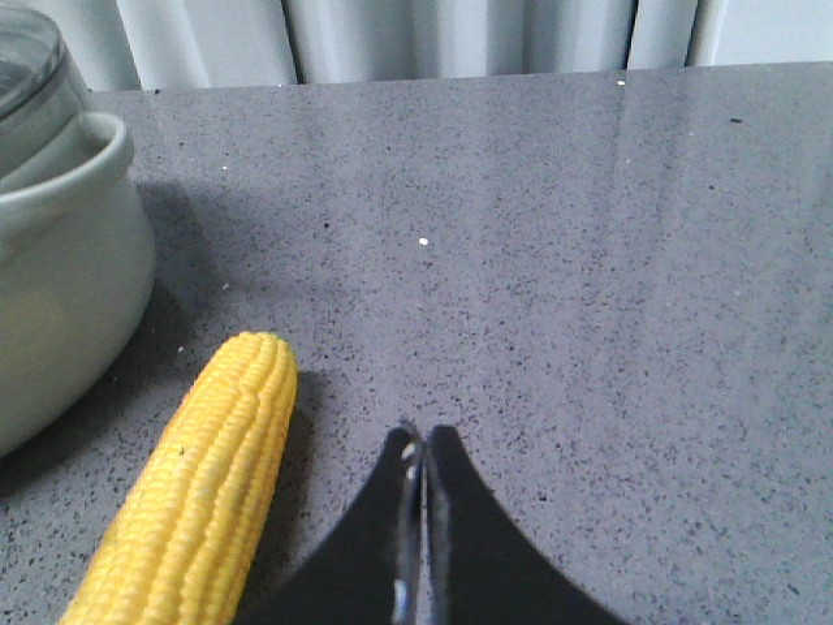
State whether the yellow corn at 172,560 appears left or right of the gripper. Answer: left
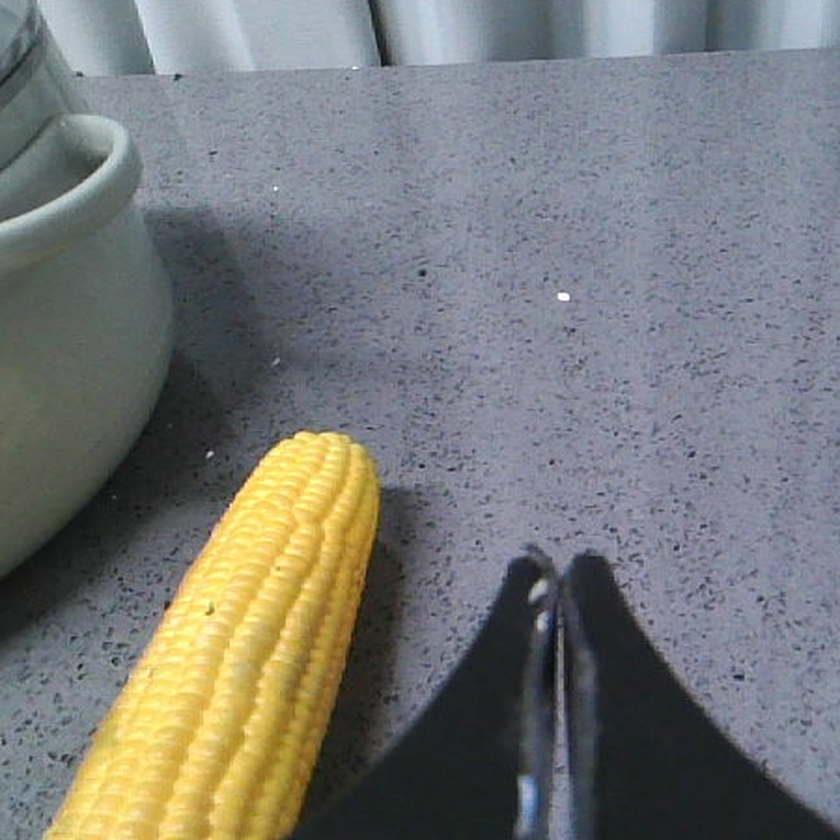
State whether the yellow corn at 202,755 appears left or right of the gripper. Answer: left
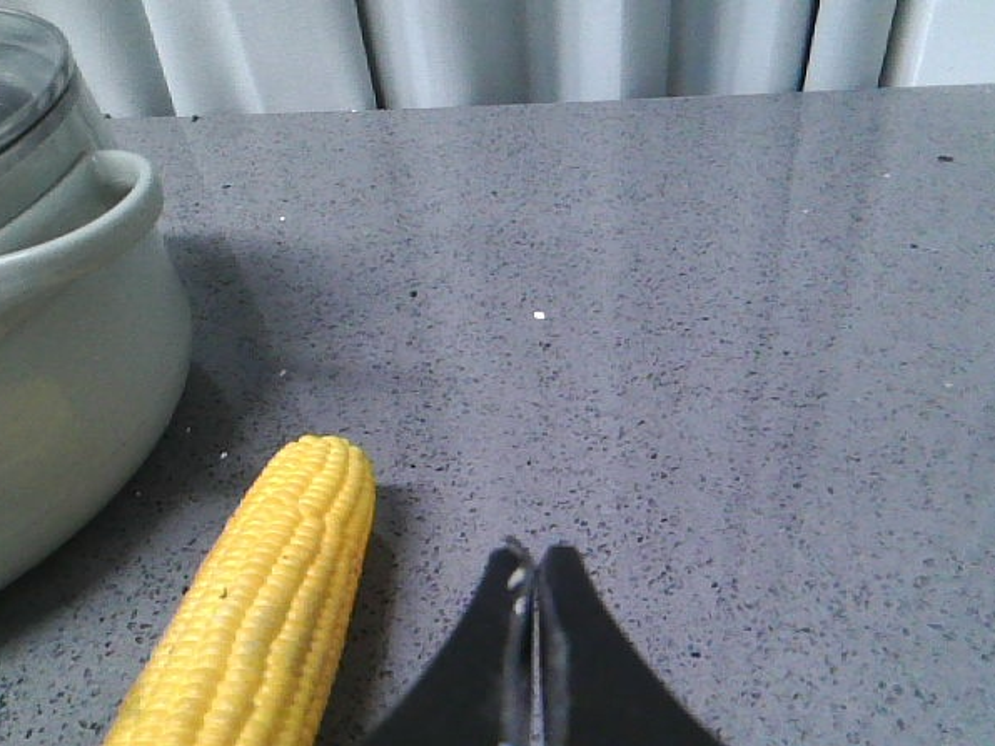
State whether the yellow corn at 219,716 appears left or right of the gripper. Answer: left
